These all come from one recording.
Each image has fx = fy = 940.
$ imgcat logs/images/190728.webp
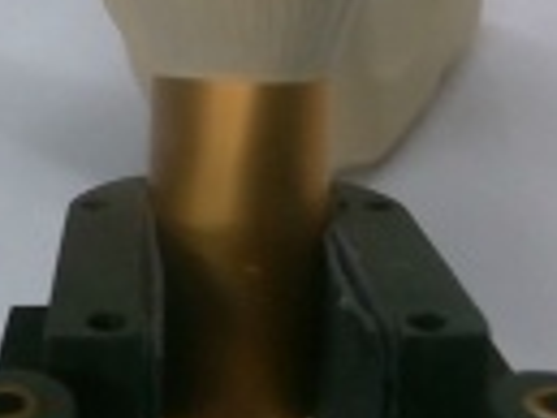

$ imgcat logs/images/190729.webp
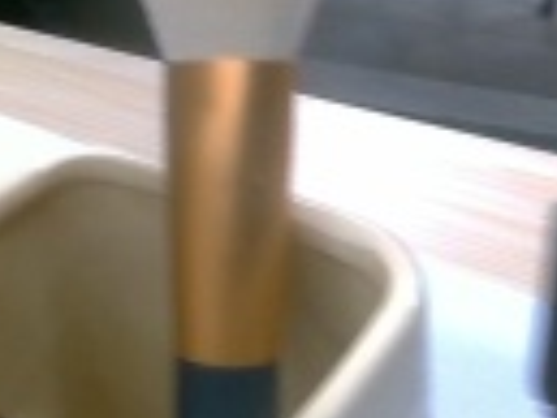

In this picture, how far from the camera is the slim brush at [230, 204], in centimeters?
14 centimeters

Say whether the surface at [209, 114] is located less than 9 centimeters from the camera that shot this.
no

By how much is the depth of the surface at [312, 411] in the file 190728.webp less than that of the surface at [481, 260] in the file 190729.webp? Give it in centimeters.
24 centimeters

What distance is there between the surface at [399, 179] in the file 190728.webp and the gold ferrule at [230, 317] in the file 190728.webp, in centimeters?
18 centimeters

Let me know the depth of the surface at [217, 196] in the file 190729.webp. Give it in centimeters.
14 centimeters

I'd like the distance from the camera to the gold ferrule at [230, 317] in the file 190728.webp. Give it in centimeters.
8 centimeters

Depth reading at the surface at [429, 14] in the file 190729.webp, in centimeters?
186 centimeters

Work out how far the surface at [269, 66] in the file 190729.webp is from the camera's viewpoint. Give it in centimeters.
14 centimeters

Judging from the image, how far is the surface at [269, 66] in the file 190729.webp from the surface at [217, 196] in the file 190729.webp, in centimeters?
2 centimeters

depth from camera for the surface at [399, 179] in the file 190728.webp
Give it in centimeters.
25 centimeters

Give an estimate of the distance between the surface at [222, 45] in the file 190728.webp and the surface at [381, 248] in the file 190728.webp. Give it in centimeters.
2 centimeters

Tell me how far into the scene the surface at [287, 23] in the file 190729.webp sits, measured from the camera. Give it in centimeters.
14 centimeters

